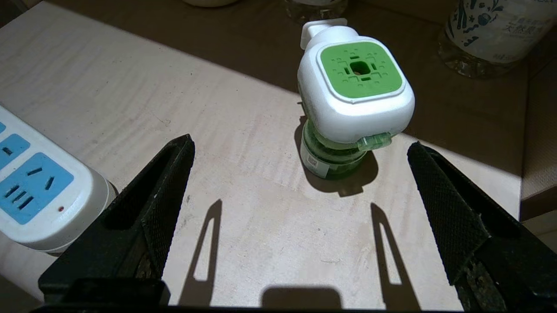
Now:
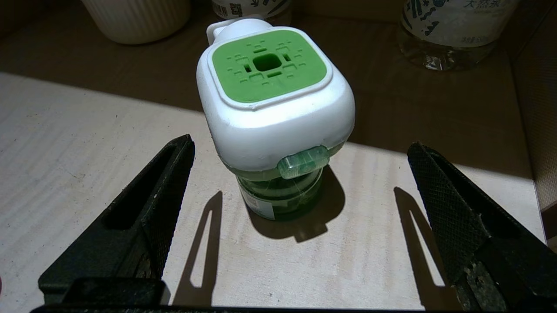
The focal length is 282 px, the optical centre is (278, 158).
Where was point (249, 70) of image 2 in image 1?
[348, 72]
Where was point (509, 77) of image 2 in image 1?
[524, 91]
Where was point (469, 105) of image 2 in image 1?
[486, 110]
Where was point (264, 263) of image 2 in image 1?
[315, 208]
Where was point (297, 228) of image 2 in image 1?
[340, 186]
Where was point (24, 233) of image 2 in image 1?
[129, 160]
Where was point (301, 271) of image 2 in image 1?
[341, 217]
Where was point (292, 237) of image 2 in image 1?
[336, 192]
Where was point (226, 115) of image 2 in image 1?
[332, 104]
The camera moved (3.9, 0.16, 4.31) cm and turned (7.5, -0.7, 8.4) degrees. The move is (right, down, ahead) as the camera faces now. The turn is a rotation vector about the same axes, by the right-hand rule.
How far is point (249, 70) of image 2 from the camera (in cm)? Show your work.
Same point in image 1: (348, 72)
Lens distortion: small
Without the rotation = (348, 72) rotated by (-7.5, 0.7, -8.4) degrees = (339, 102)
Shift in x = 339 - 249 = 90 px
Pixels from centre = 339 - 278 = 61 px
Depth = (focal length * move right - pixels from centre * move ahead) / shift = (282 * 3.9 - 61 * 4.31) / 90 = (1099.8 - 262.91) / 90 = 836.89 / 90 = 9.3 cm
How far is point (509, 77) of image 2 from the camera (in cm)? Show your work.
Same point in image 1: (524, 91)
Lens distortion: small
Without the rotation = (524, 91) rotated by (-7.5, 0.7, -8.4) degrees = (513, 94)
Shift in y = 94 - 77 = 17 px
Pixels from centre = 94 - 158 = -64 px
Depth = (focal length * move down - pixels from centre * move ahead) / shift = (282 * 0.16 - (-64) * 4.31) / 17 = (45.12 - (-275.84)) / 17 = 320.96 / 17 = 18.9 cm
